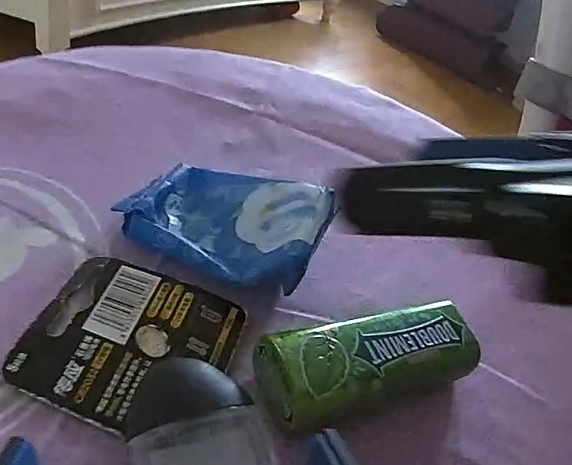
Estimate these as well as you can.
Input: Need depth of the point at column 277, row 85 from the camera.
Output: 11.7 inches.
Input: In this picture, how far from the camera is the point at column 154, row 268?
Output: 6.4 inches.
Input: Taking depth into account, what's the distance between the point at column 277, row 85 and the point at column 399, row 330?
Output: 7.8 inches.
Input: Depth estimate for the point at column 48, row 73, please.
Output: 9.8 inches.
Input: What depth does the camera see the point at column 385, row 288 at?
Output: 7.6 inches.
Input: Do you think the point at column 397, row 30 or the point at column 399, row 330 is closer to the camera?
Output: The point at column 399, row 330.
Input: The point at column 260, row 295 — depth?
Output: 6.7 inches.
